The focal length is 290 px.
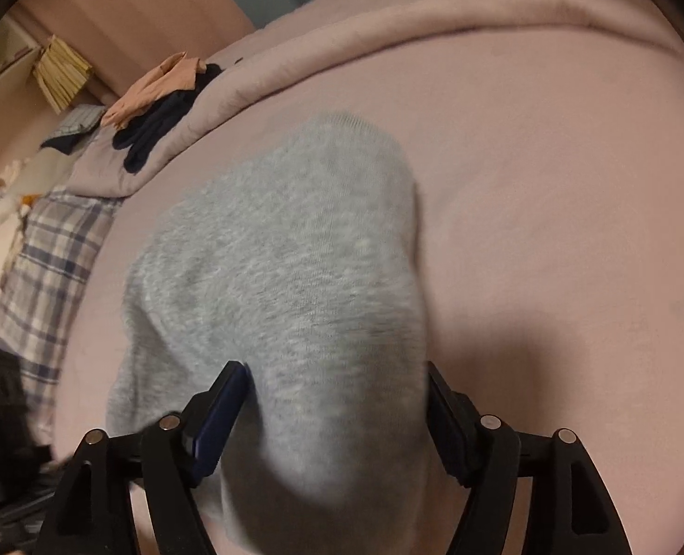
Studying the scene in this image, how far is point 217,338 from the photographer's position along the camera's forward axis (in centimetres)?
12.8

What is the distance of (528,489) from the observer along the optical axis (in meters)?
0.078

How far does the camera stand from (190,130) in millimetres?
492

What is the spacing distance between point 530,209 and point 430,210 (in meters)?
0.063

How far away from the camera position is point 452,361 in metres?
0.124

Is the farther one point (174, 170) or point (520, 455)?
point (174, 170)

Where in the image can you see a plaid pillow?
(42, 261)

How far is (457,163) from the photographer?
0.176m

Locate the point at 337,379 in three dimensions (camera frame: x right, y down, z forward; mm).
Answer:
(-1, 33, 89)

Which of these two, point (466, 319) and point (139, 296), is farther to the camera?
point (139, 296)

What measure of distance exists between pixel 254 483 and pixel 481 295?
0.131m

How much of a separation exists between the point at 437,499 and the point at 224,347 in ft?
0.401

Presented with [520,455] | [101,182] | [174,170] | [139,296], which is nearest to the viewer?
[520,455]

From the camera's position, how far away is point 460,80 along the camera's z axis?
23.0 cm

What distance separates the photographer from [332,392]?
0.287ft

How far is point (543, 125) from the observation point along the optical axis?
6.31 inches

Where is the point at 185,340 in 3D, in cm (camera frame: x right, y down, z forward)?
(-8.6, 3.4, 13.8)

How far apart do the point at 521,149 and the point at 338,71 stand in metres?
0.330
